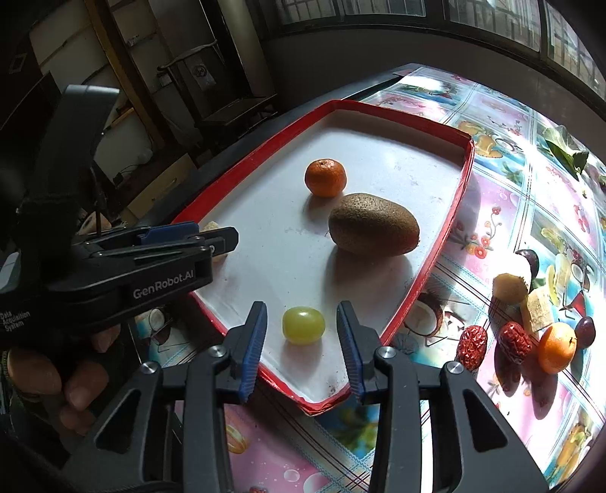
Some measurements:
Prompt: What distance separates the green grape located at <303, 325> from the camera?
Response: 12.7 centimetres

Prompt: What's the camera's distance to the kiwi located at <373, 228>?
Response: 13.4 centimetres

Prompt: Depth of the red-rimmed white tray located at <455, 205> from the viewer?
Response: 14.2 centimetres

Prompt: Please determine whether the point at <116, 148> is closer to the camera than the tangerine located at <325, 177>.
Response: Nope

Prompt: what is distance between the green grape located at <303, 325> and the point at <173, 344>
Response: 11.5 centimetres

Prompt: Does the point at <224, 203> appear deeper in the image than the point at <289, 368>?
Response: Yep

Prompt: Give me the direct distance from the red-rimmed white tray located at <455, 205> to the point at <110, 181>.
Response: 204.4 centimetres

